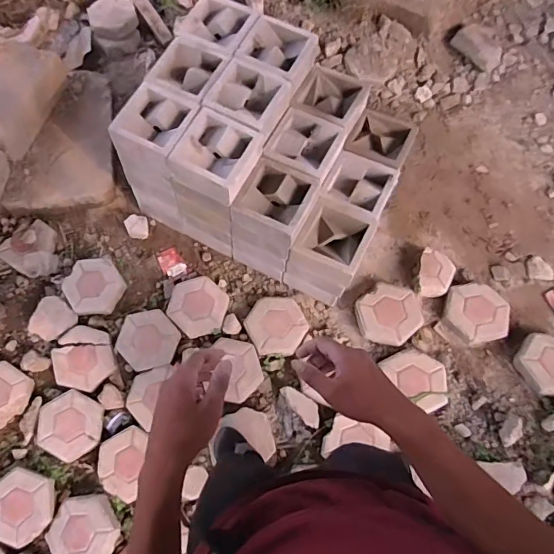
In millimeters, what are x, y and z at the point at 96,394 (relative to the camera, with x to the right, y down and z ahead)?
(-609, 394, 1437)

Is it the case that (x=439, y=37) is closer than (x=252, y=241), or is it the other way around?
(x=252, y=241)

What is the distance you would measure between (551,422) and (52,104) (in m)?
2.070

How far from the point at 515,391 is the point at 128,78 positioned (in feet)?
6.343

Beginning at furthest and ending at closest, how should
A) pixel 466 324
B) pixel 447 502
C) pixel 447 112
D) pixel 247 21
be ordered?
pixel 447 112, pixel 466 324, pixel 247 21, pixel 447 502

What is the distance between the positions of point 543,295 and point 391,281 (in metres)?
0.545

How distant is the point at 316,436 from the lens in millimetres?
1478

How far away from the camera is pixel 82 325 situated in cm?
152.5

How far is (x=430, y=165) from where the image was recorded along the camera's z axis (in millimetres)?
1865

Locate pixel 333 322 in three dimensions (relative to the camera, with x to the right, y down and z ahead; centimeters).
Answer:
(18.6, 16.0, 162.0)

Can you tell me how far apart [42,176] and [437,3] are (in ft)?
5.604

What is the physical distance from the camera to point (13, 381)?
1.424 meters

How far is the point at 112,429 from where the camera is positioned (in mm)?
1422

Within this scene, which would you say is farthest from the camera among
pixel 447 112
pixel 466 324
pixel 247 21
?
pixel 447 112

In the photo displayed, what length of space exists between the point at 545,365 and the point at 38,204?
6.084ft

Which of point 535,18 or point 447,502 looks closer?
point 447,502

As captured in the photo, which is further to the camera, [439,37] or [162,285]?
[439,37]

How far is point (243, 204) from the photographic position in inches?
52.51

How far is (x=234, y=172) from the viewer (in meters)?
1.254

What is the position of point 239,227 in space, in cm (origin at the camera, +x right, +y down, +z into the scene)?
(-12.7, -15.6, 142.1)

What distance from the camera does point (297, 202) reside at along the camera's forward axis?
139.3 cm

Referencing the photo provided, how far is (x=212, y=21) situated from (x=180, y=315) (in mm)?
974

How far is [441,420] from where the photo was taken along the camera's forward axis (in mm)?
1512
